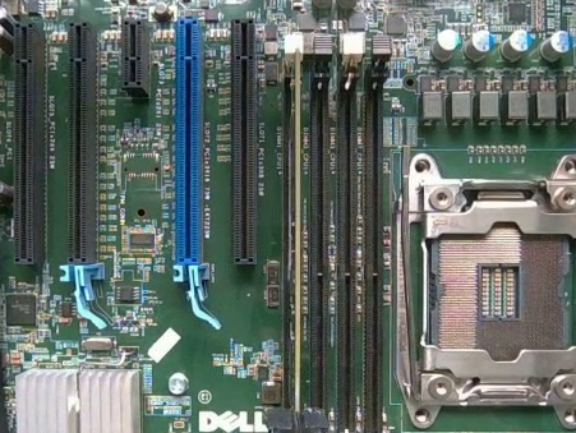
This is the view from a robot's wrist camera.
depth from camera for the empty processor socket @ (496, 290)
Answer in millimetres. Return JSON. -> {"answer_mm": 192}
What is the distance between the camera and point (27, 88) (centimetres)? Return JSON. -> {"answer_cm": 18.6}
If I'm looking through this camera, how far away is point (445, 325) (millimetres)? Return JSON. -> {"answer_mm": 189}
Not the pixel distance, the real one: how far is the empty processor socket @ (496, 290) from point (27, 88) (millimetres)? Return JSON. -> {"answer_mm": 192}
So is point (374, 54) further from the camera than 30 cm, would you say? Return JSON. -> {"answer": false}
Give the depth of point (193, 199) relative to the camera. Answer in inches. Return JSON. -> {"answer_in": 7.3}
